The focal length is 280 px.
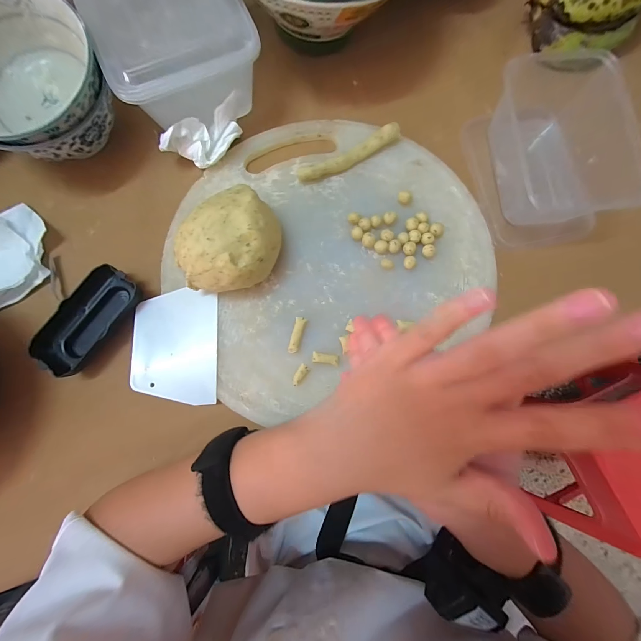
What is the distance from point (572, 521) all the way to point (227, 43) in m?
1.04

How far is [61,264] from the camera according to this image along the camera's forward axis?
30.3cm

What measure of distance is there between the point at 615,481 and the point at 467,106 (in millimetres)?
681

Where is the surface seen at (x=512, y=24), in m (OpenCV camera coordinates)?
(0.249, -0.384, 0.359)

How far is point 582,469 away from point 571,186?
55.7 centimetres

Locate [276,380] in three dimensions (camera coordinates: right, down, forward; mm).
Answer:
(-43, 60, 274)

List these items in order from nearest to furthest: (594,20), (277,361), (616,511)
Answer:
(277,361) → (594,20) → (616,511)

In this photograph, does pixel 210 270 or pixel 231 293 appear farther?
pixel 231 293

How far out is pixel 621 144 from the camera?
0.903 ft

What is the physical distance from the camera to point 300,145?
0.33 m

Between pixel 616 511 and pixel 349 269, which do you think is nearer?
pixel 349 269

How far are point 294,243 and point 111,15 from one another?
0.882 ft

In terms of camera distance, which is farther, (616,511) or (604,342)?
(616,511)

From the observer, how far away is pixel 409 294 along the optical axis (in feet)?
0.96

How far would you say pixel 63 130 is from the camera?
26.2cm

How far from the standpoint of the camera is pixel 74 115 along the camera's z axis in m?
0.26

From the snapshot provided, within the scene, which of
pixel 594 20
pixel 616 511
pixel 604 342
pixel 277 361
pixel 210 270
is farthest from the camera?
pixel 616 511

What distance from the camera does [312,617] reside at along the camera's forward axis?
18.7cm

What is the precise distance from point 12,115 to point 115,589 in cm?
44.2

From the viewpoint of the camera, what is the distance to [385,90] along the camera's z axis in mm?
343

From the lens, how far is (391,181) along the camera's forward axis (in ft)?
1.03

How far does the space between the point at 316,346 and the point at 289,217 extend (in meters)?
0.14

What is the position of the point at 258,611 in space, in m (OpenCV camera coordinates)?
(-0.050, 0.232, 0.221)
